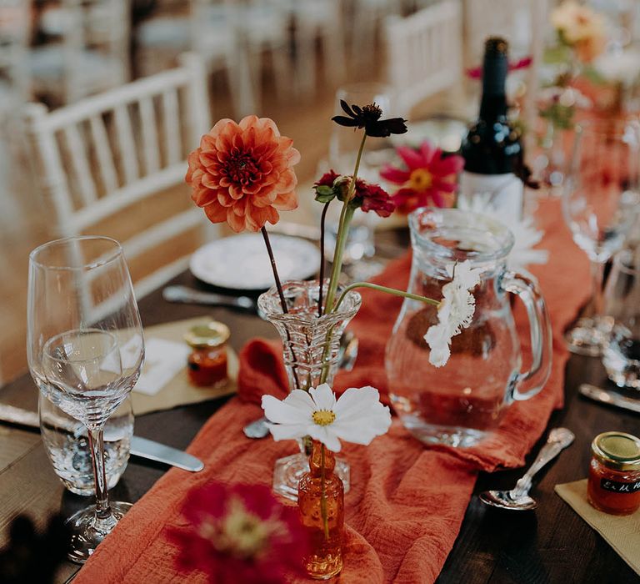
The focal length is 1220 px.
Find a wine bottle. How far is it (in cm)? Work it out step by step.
Location: (493, 142)
Opposite edges: (493, 37), (493, 207)
Apparent span = 207 − 37 = 170 px
Physical span ≈ 17.6 cm
Depth = focal length × physical span ÷ apparent span = 1220 × 17.6 ÷ 170 = 126.3 cm
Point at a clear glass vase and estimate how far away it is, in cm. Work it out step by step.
Location: (306, 358)
Opposite edges: (294, 500), (309, 281)
Apparent span = √((309 − 294)² + (500 − 281)²) = 220 px
Physical span ≈ 17.6 cm
Depth = focal length × physical span ÷ apparent span = 1220 × 17.6 ÷ 220 = 97.6 cm
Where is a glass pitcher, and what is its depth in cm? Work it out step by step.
Location: (472, 349)
Opposite edges: (460, 445), (468, 213)
Apparent span = √((468 − 460)² + (445 − 213)²) = 232 px
Physical span ≈ 20.1 cm
Depth = focal length × physical span ÷ apparent span = 1220 × 20.1 ÷ 232 = 105.7 cm
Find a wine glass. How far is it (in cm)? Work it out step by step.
Location: (84, 354)
Opposite edges: (77, 239), (94, 549)
Apparent span = √((94 − 77)² + (549 − 239)²) = 310 px
Physical span ≈ 24.0 cm
Depth = focal length × physical span ÷ apparent span = 1220 × 24.0 ÷ 310 = 94.5 cm
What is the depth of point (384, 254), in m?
1.488
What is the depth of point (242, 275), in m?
1.409
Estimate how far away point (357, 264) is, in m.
1.455
